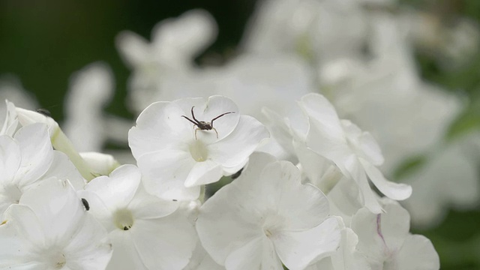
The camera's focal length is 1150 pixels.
* **est. distance the flower petal @ (168, 174) to the spider @ (203, 123):** 1.4 centimeters
* **measured depth of the white flower @ (191, 145):** 21.9 centimeters
* **sensor-to-white petal @ (292, 196) distance:** 21.2 centimeters
* **the flower petal @ (168, 174) distance to camera:** 21.1 centimeters
* **point-to-point distance the spot at pixel (203, 229)–the white petal @ (292, 196):** 1.8 centimeters
* **viewer distance to the spot at pixel (65, 200):** 20.4 centimeters
* **Distance (the white flower @ (191, 145), the spot at pixel (323, 160)):** 2.8 centimeters
